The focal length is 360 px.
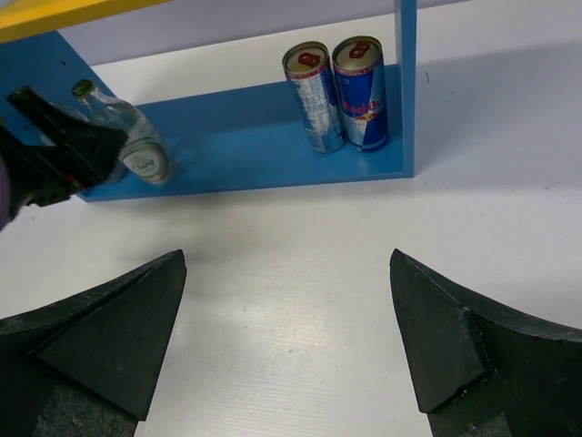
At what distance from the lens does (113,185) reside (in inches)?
22.35

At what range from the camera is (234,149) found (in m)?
0.533

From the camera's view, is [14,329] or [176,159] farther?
[176,159]

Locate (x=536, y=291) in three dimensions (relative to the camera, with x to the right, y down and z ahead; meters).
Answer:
(0.233, 0.073, 0.346)

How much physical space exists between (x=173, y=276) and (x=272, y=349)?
0.278 m

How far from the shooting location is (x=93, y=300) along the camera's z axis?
3.63 inches

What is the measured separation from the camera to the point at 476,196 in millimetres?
409

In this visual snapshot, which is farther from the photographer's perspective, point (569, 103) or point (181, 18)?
point (181, 18)

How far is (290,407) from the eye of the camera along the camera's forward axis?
0.354 meters

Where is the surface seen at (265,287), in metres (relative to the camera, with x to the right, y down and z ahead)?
(-0.039, 0.083, 0.424)

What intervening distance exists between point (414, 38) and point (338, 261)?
0.239 meters

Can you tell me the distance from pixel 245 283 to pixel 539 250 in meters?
0.323

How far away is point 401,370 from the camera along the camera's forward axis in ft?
1.128

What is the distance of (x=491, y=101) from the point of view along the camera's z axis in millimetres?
466

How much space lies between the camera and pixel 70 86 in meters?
0.547

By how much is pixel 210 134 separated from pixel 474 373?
54.4 cm

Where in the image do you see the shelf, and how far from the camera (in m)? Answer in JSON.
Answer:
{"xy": [245, 141], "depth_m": 0.535}

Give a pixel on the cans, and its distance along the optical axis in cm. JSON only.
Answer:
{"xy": [342, 92], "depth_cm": 39.0}

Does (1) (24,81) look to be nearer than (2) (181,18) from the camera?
Yes
